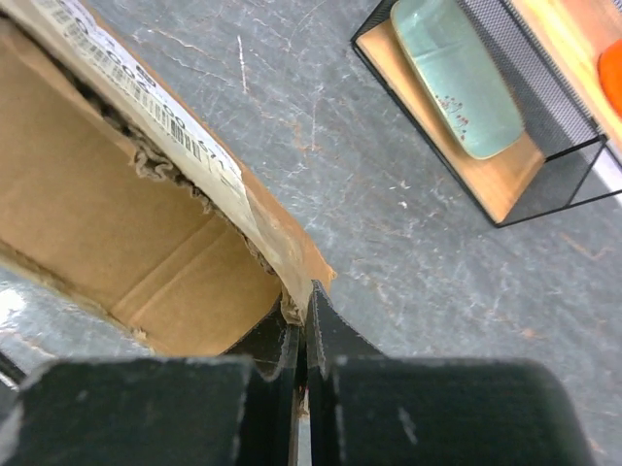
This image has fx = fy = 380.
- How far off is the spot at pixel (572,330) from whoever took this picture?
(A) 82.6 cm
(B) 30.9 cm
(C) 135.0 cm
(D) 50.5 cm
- (D) 50.5 cm
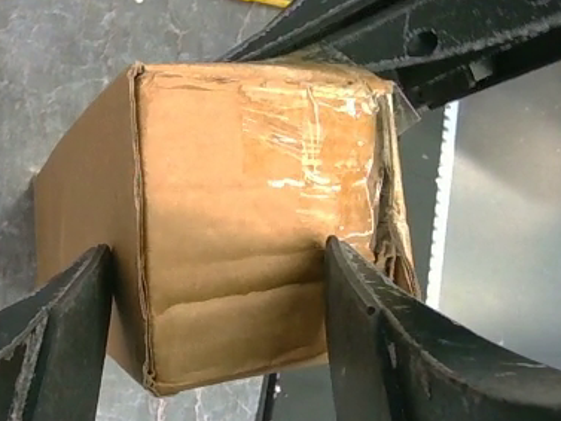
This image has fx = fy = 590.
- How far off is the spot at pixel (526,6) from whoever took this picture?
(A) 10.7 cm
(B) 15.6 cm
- (B) 15.6 cm
